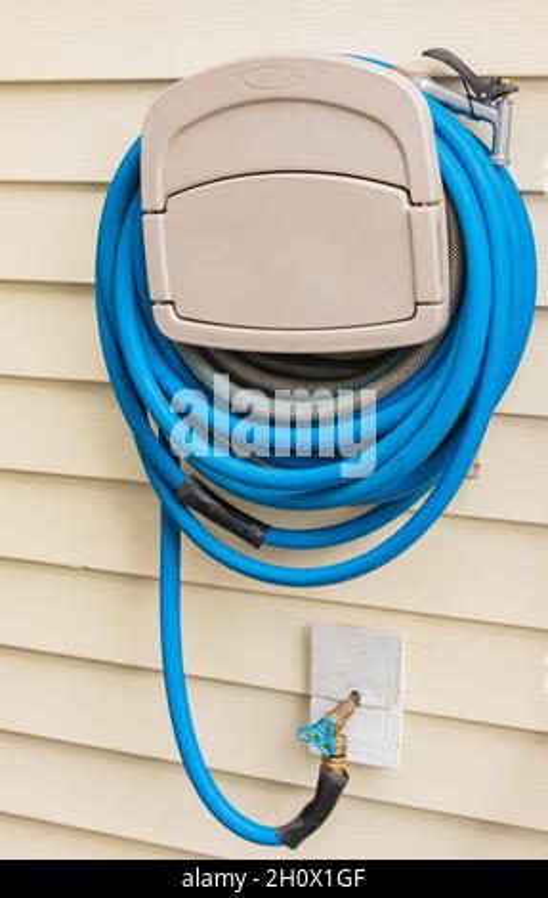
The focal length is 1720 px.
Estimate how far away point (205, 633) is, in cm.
207.1
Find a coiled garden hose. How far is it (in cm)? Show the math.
Position in the image: (407, 425)
Edges: (172, 723), (487, 155)
Size in pixels = √((487 - 172)² + (723 - 155)²) = 649 px
True size ≈ 68.0 cm
Distance from the camera = focal length · true size / size in pixels = 1720 · 68.0 / 649 = 180.2 cm
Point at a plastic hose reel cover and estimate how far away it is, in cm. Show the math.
Position in the image: (295, 209)
Edges: (146, 136), (447, 277)
Size in pixels = √((447 - 146)² + (277 - 136)²) = 332 px
True size ≈ 33.4 cm
Distance from the camera = focal length · true size / size in pixels = 1720 · 33.4 / 332 = 173.0 cm
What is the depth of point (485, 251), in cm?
171.5
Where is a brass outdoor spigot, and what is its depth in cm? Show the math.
Position in the image: (331, 734)
Edges: (323, 767), (354, 690)
Size in pixels = √((354 - 323)² + (767 - 690)²) = 83 px
True size ≈ 9.2 cm
Distance from the camera = focal length · true size / size in pixels = 1720 · 9.2 / 83 = 190.7 cm
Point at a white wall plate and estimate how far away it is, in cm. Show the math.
Position in the image: (371, 683)
Edges: (340, 627), (388, 767)
Size in pixels = √((388 - 340)² + (767 - 627)²) = 148 px
True size ≈ 17.2 cm
Distance from the camera = focal length · true size / size in pixels = 1720 · 17.2 / 148 = 199.9 cm
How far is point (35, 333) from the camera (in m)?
2.046
